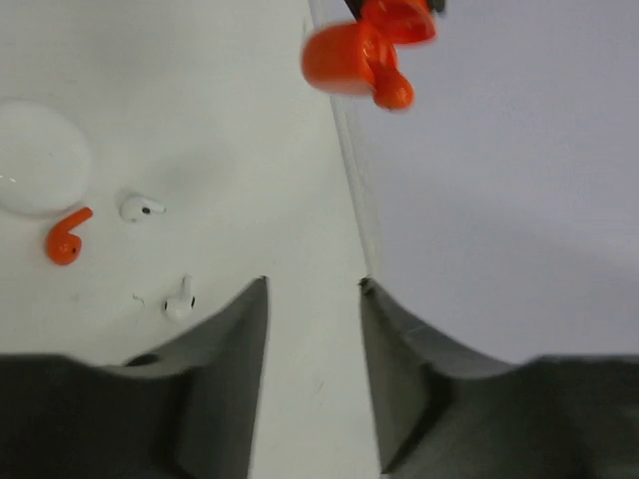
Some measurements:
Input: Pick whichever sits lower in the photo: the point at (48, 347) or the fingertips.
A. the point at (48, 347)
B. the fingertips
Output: A.
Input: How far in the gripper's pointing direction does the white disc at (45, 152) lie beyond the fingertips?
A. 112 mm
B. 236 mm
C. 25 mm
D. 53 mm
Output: D.
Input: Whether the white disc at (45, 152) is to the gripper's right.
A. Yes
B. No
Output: B.
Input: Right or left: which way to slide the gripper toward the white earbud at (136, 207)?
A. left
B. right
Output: A.
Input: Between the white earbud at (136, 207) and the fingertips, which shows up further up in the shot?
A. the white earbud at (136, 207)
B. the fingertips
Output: A.
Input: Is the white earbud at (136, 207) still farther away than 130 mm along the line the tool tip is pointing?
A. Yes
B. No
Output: B.
